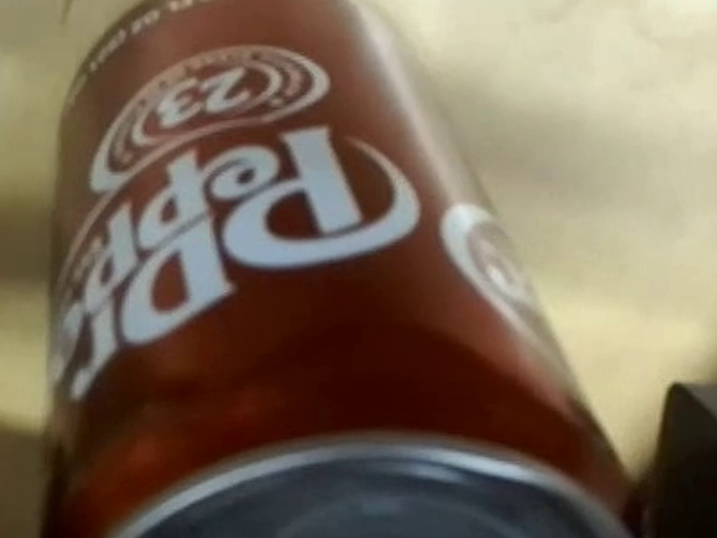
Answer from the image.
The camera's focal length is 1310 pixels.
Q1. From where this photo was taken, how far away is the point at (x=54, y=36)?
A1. Approximately 0.190 m.

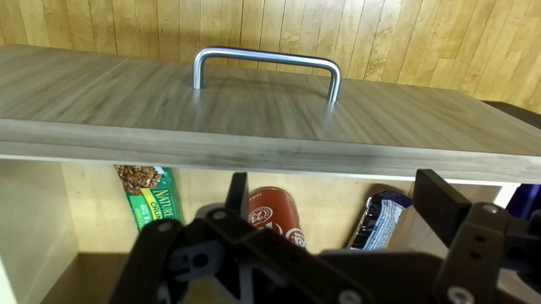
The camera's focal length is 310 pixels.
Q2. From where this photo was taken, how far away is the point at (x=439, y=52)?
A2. Approximately 0.996 m.

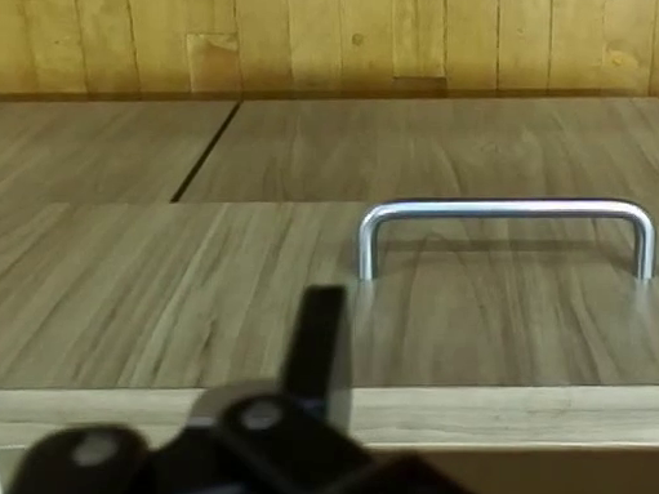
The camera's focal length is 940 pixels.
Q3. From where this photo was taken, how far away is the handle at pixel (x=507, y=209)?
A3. Approximately 0.330 m.

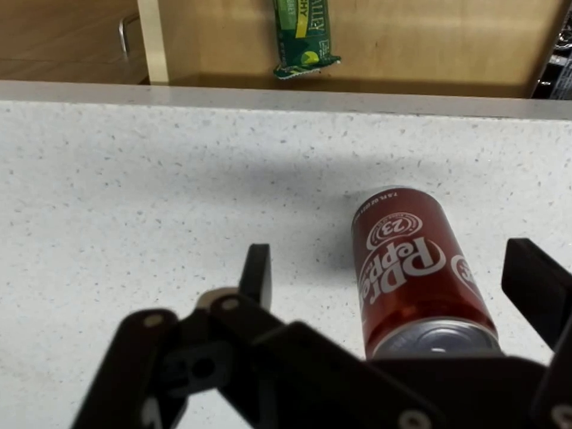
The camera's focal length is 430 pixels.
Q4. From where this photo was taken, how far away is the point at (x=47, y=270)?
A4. Approximately 0.303 m.

